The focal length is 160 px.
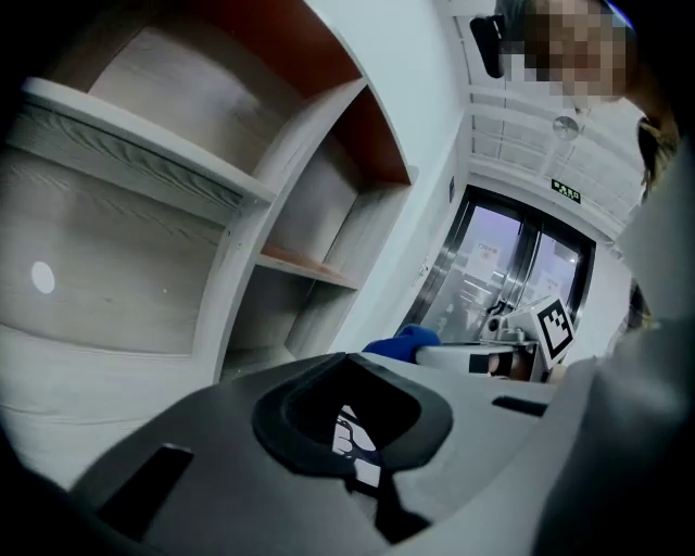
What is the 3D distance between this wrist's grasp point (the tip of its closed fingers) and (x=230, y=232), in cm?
22.7

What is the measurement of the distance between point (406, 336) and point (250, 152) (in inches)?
13.61

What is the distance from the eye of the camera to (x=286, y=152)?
173mm

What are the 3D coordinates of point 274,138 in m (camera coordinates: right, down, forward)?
(-0.120, -0.233, 0.213)

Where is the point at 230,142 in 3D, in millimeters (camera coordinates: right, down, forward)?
(-173, -202, 174)

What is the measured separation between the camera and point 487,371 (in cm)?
11.3

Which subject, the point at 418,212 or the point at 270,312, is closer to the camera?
the point at 270,312

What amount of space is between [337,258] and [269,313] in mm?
217

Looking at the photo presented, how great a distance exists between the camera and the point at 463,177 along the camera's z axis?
1465 millimetres

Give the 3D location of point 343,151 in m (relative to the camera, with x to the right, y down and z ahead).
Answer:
(-0.006, -0.290, 0.323)

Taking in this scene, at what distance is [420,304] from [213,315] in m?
2.103

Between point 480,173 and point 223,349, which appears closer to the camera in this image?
point 223,349

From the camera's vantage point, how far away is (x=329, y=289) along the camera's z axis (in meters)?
0.416

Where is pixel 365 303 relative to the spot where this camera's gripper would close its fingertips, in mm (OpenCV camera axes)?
(86, 76, 689)

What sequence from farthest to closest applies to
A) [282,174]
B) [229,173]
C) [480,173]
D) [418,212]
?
[480,173] → [418,212] → [282,174] → [229,173]

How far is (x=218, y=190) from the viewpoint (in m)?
0.184

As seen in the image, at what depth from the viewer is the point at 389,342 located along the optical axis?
6.79 inches

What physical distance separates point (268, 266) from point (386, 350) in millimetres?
160

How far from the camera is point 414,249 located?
3.709 feet

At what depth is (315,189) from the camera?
0.326 m

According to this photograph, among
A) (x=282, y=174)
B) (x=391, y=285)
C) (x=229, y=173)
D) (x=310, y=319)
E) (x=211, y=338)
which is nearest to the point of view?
(x=229, y=173)

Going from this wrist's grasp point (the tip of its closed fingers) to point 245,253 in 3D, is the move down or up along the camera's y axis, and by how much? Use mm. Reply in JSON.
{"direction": "up", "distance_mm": 79}

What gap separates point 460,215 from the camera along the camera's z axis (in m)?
1.844

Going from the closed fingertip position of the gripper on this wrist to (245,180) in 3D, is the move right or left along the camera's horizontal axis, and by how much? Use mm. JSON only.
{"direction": "left", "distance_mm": 96}

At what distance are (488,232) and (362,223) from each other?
2241 millimetres

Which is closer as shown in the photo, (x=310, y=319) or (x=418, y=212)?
(x=310, y=319)

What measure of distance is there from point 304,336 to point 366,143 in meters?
0.482
